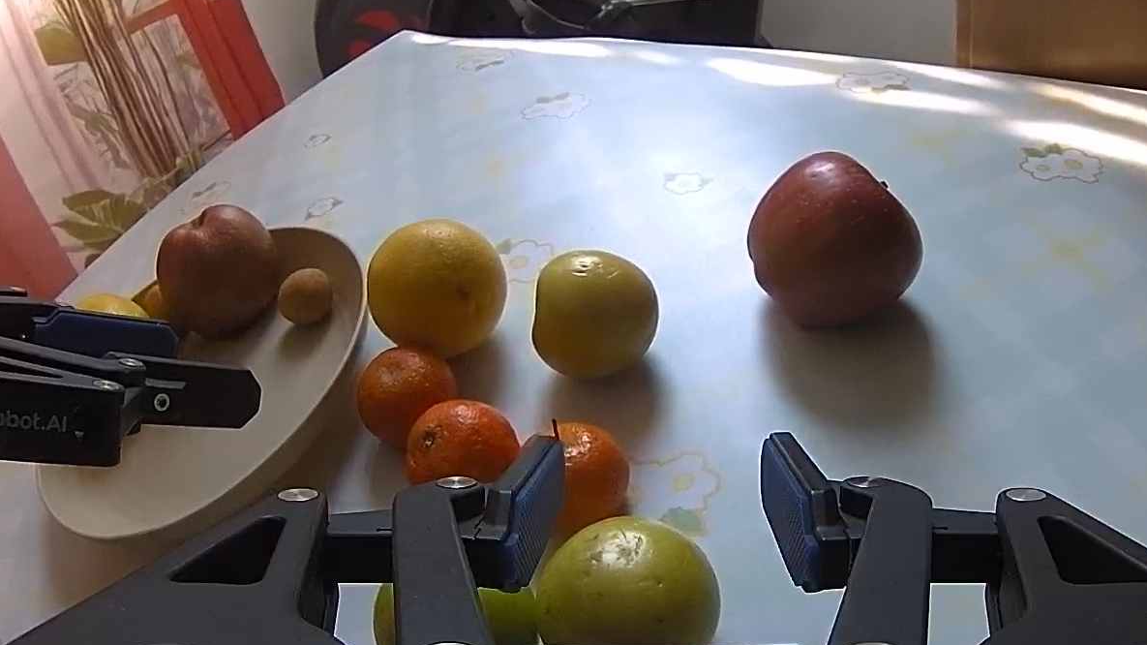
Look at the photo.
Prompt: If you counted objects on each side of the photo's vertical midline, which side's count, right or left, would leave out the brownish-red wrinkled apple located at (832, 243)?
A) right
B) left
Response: B

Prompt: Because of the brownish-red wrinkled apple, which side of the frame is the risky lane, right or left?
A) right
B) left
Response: A

